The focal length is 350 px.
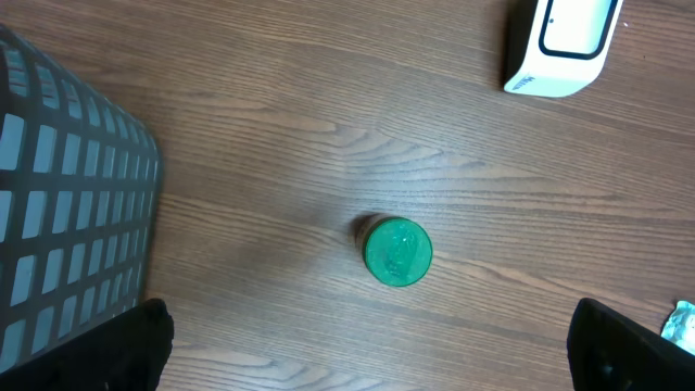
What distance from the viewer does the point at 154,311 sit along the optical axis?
3.54 inches

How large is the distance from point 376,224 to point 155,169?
231 millimetres

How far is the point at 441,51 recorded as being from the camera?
427 mm

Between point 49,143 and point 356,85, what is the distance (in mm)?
303

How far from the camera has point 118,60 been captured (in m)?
0.398

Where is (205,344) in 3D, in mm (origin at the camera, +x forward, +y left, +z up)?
(404, 165, -171)

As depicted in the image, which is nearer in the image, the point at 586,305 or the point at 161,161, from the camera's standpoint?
the point at 586,305

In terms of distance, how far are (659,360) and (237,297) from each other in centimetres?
39.9

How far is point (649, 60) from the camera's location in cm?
44.7

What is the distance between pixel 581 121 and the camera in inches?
17.29

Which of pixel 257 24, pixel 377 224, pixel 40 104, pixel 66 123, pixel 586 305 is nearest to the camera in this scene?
pixel 586 305

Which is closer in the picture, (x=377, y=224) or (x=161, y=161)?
(x=377, y=224)

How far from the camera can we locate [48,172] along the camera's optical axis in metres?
0.194

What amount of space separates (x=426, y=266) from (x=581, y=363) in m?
0.249

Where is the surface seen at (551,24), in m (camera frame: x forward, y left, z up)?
(0.361, -0.208, 0.178)

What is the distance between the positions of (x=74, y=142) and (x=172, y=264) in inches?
8.68

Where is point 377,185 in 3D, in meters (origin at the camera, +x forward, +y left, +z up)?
(0.419, -0.033, 0.014)

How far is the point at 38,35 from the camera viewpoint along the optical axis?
0.392m

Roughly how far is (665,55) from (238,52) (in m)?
0.536

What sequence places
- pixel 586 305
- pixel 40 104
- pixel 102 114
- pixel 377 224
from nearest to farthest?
1. pixel 586 305
2. pixel 40 104
3. pixel 102 114
4. pixel 377 224

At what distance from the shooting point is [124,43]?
0.399 metres

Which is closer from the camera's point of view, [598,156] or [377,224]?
[377,224]

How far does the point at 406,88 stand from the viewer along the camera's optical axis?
1.387 ft
